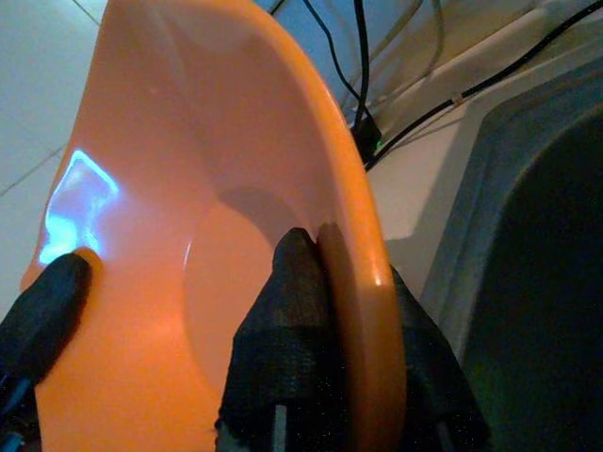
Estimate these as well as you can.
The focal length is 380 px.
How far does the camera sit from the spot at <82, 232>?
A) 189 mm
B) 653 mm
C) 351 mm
A) 189 mm
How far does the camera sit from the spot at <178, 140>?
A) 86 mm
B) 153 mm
B) 153 mm
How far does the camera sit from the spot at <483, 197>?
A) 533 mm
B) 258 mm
B) 258 mm
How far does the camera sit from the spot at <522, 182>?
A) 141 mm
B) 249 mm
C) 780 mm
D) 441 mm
B) 249 mm
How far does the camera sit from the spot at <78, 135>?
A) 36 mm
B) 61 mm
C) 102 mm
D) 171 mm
D) 171 mm
